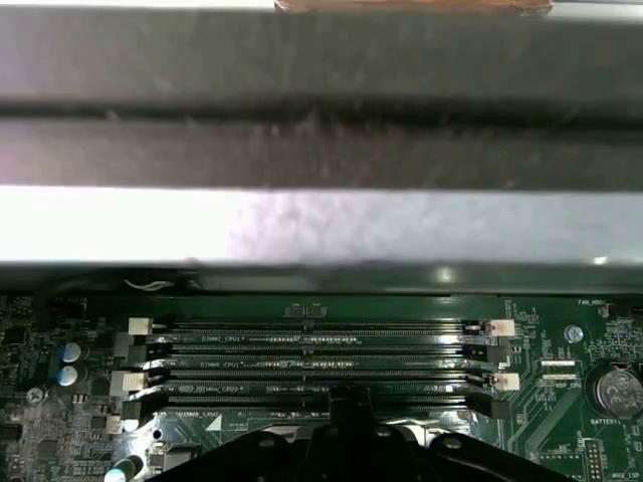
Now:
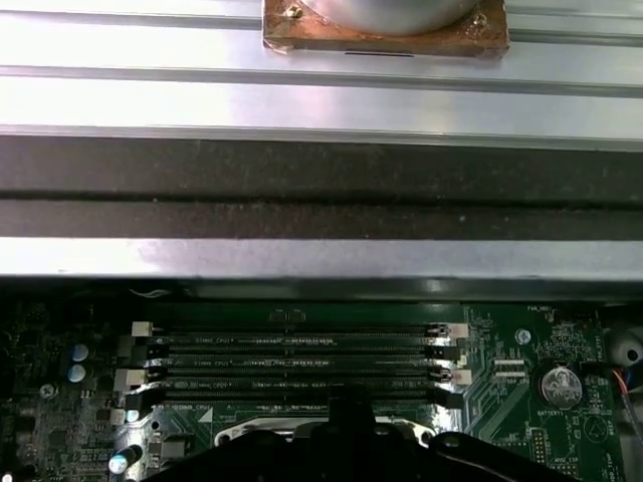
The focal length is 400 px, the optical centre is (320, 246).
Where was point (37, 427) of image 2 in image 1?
[25, 436]
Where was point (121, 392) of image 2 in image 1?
[118, 396]
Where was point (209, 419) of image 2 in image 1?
[217, 427]
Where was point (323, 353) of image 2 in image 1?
[346, 354]
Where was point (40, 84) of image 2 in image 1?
hidden
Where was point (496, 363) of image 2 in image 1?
[543, 364]
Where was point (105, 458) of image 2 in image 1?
[101, 471]
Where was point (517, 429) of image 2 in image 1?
[568, 440]
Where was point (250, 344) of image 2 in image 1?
[263, 343]
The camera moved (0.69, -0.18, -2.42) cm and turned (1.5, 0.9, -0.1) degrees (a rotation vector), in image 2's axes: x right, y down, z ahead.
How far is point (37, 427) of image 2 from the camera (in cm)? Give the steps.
In image 1: (25, 436)
Lens distortion: small
With the camera's turn undone = (25, 436) rotated by (-1.5, -0.9, 0.1) degrees = (11, 451)
Disparity in x = 11 − 37 = -26 px
Pixels from centre = 11 − 320 = -309 px
Depth = (focal length × move right − pixels from centre × move ahead) / disparity = (400 × 0.69 − (-309) × (-2.42)) / (-26) = (276 − 747.78) / (-26) = -471.78 / (-26) = 18.1 cm
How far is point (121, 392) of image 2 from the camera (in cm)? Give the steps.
In image 1: (118, 396)
Lens distortion: small
With the camera's turn undone = (118, 396) rotated by (-1.5, -0.9, 0.1) degrees = (108, 409)
Disparity in y = 409 − 392 = 17 px
Pixels from centre = 409 − 246 = 163 px
Depth = (focal length × move down − pixels from centre × move ahead) / disparity = (400 × (-0.18) − 163 × (-2.42)) / 17 = (-72 − (-394.46)) / 17 = 322.46 / 17 = 19.0 cm
